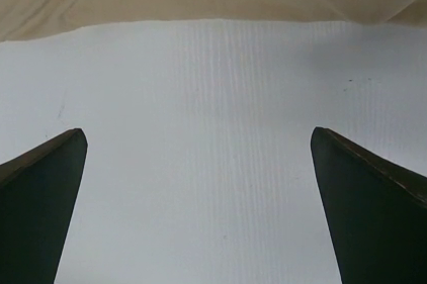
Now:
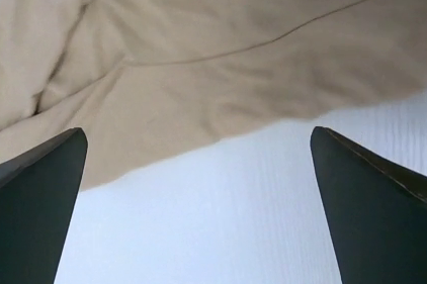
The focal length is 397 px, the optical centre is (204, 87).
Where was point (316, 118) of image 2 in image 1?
out of view
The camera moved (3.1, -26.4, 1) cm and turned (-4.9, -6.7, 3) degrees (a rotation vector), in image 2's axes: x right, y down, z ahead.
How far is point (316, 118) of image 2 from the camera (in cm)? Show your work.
Match in image 1: out of view, so can't triangulate
Depth by eye ≈ 26.5 cm
